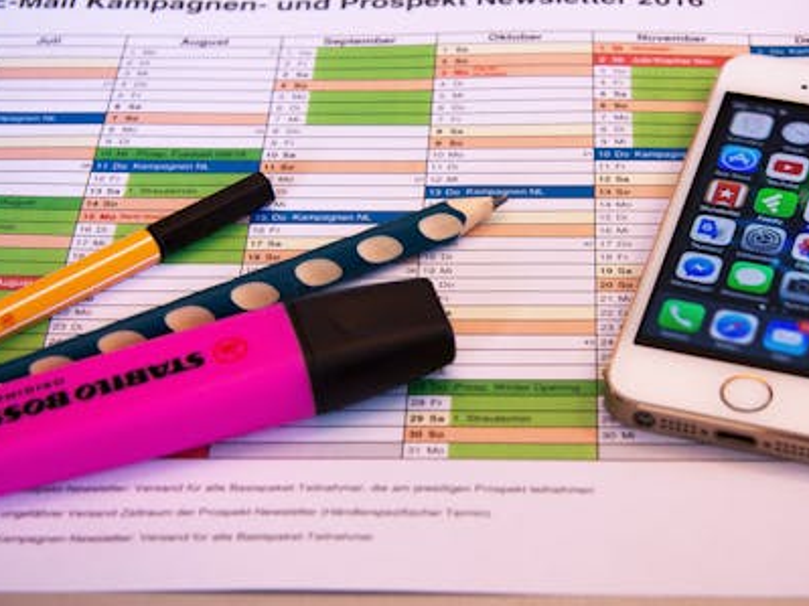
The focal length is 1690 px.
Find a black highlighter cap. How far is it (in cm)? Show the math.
Location: (372, 339)
Opposite edges: (307, 355), (449, 321)
Apparent size = √((449 − 307)² + (355 − 321)²) = 146 px
Actual size ≈ 3.1 cm
Depth = focal length × actual size / apparent size = 1690 × 3.1 / 146 = 35.9 cm
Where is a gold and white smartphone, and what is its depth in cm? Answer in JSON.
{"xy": [789, 264], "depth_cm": 37.6}
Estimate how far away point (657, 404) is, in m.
0.356
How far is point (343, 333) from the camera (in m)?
0.356
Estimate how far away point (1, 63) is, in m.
0.438
